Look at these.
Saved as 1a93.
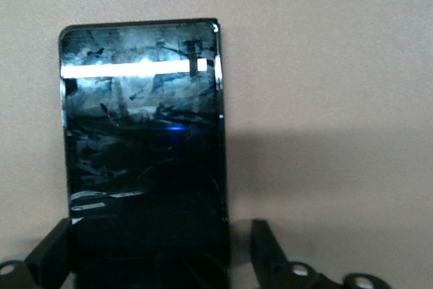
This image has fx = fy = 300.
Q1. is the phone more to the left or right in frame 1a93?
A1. left

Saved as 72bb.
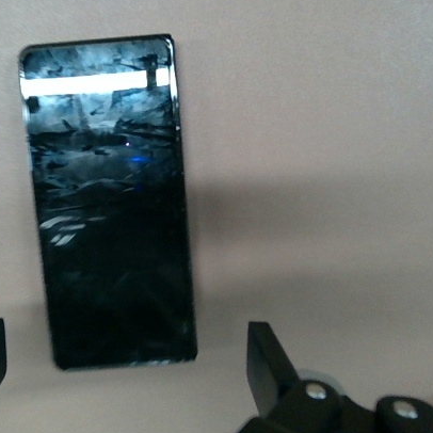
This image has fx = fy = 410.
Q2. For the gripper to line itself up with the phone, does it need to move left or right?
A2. left

